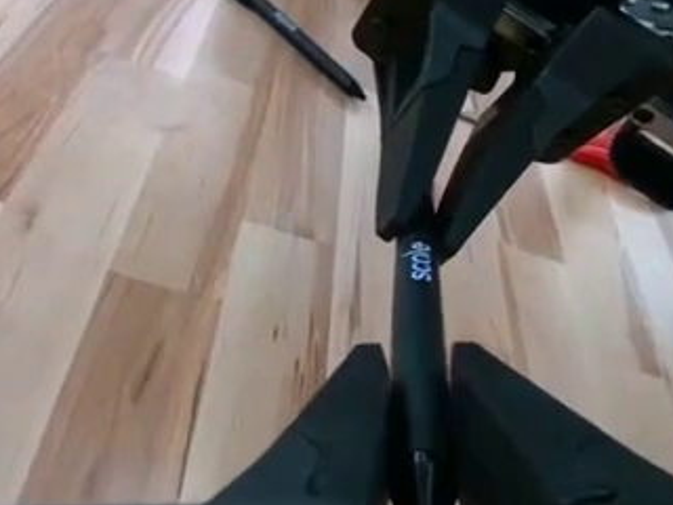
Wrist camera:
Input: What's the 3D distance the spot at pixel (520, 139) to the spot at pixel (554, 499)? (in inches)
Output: Best guess: 5.0 in.
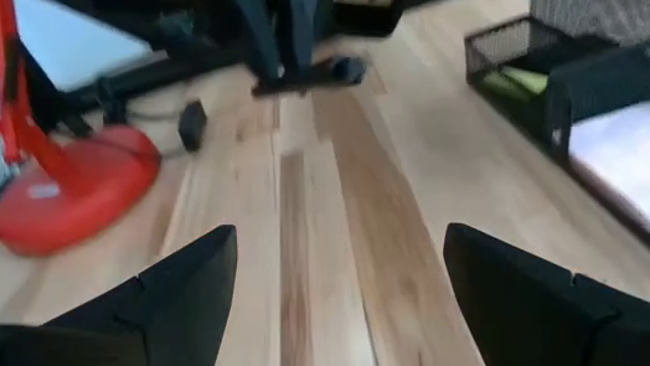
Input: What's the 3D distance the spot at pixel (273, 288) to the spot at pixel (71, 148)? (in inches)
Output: Best guess: 11.2 in.
